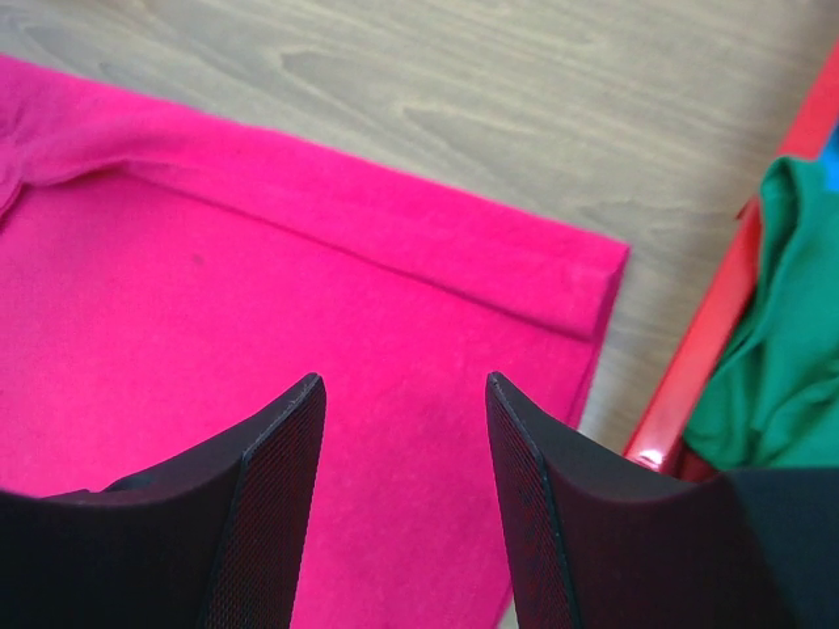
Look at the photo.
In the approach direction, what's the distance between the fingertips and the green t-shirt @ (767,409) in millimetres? The green t-shirt @ (767,409): 19 millimetres.
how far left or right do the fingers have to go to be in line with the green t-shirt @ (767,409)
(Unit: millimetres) Roughly 141 millimetres to the right.
